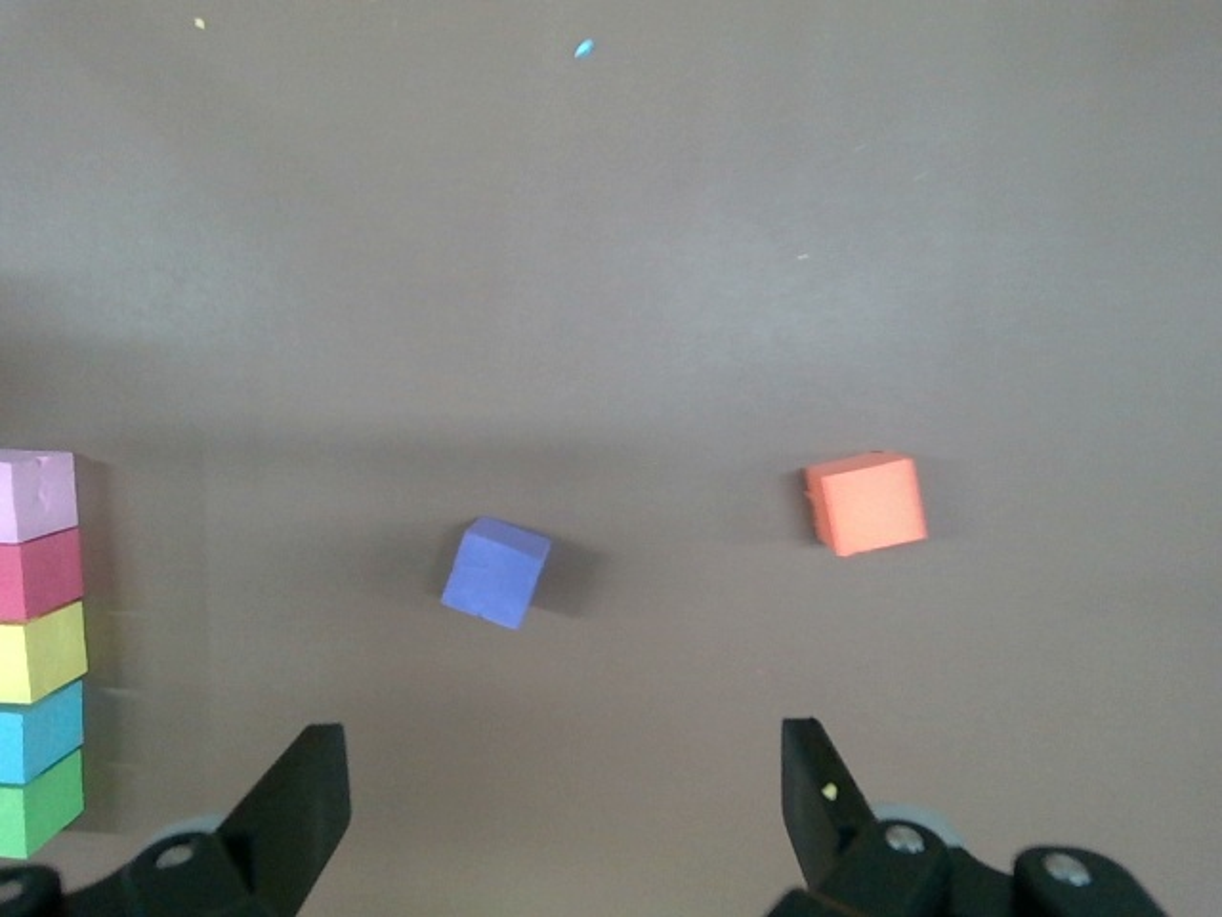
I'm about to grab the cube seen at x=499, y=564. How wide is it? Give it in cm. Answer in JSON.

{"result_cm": 6.0}

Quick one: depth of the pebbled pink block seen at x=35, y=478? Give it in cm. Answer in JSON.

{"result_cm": 56.3}

